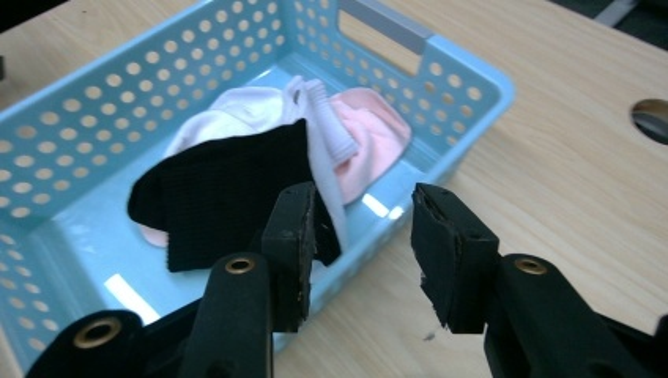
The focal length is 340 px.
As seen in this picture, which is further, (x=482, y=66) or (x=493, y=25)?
(x=493, y=25)

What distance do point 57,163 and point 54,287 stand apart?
0.278ft

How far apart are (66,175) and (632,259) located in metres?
0.397

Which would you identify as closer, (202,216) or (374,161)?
(202,216)

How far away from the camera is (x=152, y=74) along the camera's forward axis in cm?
24.6

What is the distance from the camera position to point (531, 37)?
33.0cm

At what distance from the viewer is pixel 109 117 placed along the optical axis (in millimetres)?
243

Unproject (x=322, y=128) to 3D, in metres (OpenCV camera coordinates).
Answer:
(-0.008, -0.044, 0.251)

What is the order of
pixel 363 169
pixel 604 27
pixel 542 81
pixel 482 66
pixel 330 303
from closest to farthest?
pixel 482 66 → pixel 330 303 → pixel 363 169 → pixel 542 81 → pixel 604 27

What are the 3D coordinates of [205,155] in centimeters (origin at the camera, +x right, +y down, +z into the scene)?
(-9.0, -2.4, 24.1)

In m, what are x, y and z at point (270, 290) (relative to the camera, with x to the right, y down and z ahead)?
(-0.012, 0.019, 0.064)

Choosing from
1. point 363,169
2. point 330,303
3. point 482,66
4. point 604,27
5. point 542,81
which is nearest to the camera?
point 482,66

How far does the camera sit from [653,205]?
0.244 meters

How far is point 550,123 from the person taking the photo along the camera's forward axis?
0.922 feet

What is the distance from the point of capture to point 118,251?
0.244 m

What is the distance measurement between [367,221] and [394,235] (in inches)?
0.83

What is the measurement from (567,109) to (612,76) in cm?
6.1

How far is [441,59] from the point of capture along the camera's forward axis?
0.700 feet

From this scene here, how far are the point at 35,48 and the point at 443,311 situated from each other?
1.567 ft

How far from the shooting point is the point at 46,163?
0.231 metres

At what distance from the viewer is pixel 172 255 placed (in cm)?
22.3

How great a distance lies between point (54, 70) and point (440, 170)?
394 mm

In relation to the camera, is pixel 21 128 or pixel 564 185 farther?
pixel 564 185
